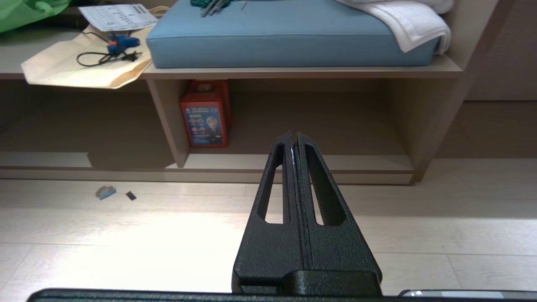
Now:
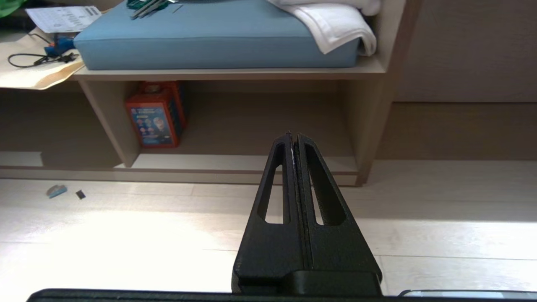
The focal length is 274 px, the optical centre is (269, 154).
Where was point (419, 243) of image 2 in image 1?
[483, 241]
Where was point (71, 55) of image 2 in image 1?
[135, 53]
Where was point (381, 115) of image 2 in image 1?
[450, 114]
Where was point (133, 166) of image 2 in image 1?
[185, 166]
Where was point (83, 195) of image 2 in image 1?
[133, 196]
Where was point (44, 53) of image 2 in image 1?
[107, 52]
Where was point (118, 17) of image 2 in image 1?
[187, 15]
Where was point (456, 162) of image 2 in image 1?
[505, 160]
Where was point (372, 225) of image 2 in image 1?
[431, 223]
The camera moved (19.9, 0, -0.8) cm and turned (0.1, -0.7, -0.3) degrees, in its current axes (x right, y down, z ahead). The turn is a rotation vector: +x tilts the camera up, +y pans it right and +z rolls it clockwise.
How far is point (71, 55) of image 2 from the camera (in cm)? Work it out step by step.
Match in image 1: (135, 53)
Lens distortion: small
Without the rotation = (135, 53) rotated by (-0.1, 0.7, 0.3) degrees = (140, 53)
Parallax in x = 140 - 71 = 69 px
Pixels from centre = 140 - 269 = -129 px
Depth = (focal length * move right - pixels from centre * move ahead) / parallax = (274 * 19.9 - (-129) * (-0.8)) / 69 = (5452.6 - 103.2) / 69 = 5349.4 / 69 = 77.5 cm
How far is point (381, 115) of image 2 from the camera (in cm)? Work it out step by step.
Match in image 1: (450, 114)
Lens distortion: small
Without the rotation = (450, 114) rotated by (-0.1, 0.7, 0.3) degrees = (455, 115)
Parallax in x = 455 - 381 = 74 px
Pixels from centre = 455 - 269 = 186 px
Depth = (focal length * move right - pixels from centre * move ahead) / parallax = (274 * 19.9 - 186 * (-0.8)) / 74 = (5452.6 - (-148.8)) / 74 = 5601.4 / 74 = 75.7 cm
